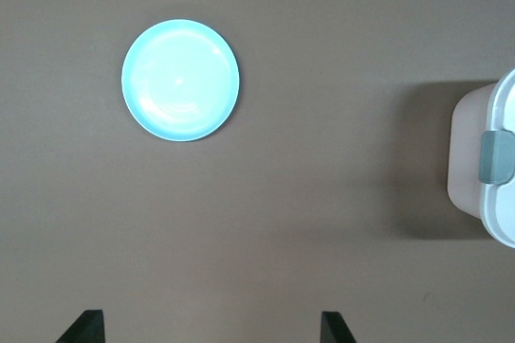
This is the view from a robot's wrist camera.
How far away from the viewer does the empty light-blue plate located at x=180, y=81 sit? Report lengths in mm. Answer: about 585 millimeters
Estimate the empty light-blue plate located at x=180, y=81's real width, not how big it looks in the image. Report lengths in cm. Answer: about 18.7 centimeters
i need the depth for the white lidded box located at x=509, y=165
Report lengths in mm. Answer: about 440 millimeters
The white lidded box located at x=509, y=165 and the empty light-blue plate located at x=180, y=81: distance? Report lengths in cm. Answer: about 46.7 centimeters
